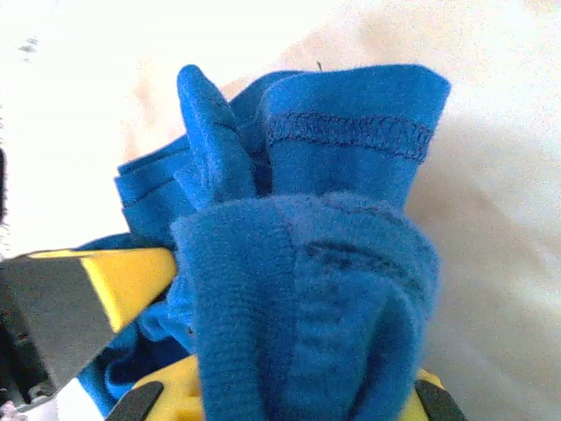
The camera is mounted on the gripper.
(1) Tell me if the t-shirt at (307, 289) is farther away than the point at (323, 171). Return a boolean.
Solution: False
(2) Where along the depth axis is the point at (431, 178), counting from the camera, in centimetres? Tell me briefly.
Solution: The point at (431, 178) is at a depth of 12.4cm.
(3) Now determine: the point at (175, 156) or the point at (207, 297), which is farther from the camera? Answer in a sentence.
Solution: Measured from the camera, the farther of the point at (175, 156) and the point at (207, 297) is the point at (175, 156).
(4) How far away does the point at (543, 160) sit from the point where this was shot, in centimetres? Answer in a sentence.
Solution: Looking through the camera, the point at (543, 160) is about 10.1cm away.
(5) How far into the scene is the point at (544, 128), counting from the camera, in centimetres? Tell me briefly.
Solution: Measured from the camera, the point at (544, 128) is 10.0cm away.
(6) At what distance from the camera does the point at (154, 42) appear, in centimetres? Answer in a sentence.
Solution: Seen from the camera, the point at (154, 42) lies at a depth of 25.9cm.
